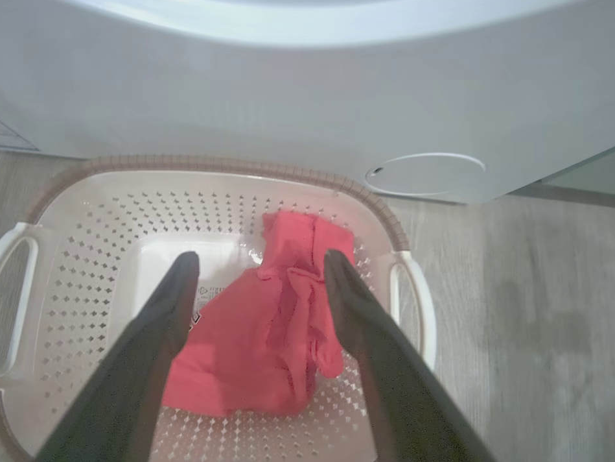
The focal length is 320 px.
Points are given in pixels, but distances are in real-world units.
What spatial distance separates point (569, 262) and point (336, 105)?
0.440m

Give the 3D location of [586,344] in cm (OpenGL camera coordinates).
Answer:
(37.5, -15.3, -44.8)

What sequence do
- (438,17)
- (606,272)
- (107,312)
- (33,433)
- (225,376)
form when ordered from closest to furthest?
(438,17) < (33,433) < (225,376) < (107,312) < (606,272)

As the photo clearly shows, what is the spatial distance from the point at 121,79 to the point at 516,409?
55.0 cm

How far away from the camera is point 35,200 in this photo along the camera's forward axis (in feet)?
0.733

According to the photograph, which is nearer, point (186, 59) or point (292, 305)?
point (186, 59)

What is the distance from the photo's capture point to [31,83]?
22.3cm

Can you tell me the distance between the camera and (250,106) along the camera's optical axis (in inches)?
9.72

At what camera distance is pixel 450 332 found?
0.419 metres

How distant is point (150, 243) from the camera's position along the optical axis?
369mm

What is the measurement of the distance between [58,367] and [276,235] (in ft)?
0.756

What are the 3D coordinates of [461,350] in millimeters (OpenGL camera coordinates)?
(194, -151, -415)

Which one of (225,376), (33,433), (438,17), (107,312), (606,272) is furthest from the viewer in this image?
(606,272)

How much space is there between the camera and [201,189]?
11.34 inches

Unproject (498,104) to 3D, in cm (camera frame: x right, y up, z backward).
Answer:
(13.2, 8.7, -23.5)

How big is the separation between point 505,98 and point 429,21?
8.9cm

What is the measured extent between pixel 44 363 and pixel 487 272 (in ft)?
1.674

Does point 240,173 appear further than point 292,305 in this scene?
No

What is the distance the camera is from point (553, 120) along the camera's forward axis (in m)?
0.247

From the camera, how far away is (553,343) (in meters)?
0.439

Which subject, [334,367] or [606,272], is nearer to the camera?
[334,367]

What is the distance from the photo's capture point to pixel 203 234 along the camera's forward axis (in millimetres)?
376

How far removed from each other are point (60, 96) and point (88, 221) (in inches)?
4.34
